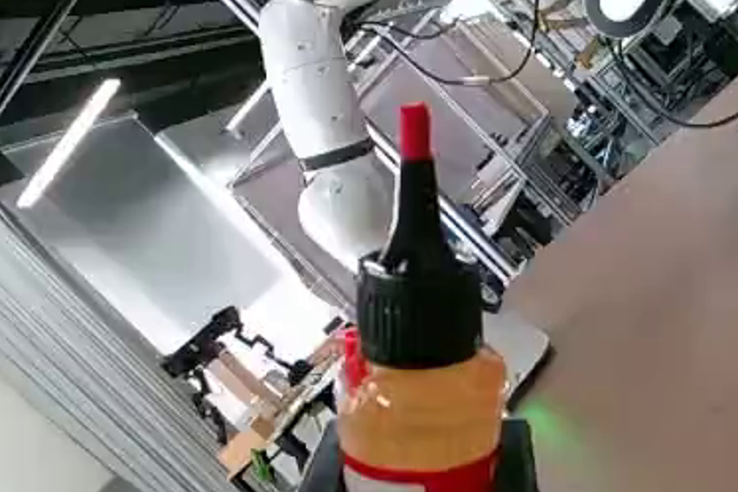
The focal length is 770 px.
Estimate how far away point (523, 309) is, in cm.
137.0
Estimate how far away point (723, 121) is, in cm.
129.1
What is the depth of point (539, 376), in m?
1.014
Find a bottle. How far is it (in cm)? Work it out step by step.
Location: (421, 425)
Opposite edges: (365, 377), (506, 387)
Size in pixels = √((506 - 365)² + (387 - 377)²) = 141 px
True size ≈ 2.4 cm
Depth = focal length × true size / size in pixels = 770 × 2.4 / 141 = 13.1 cm
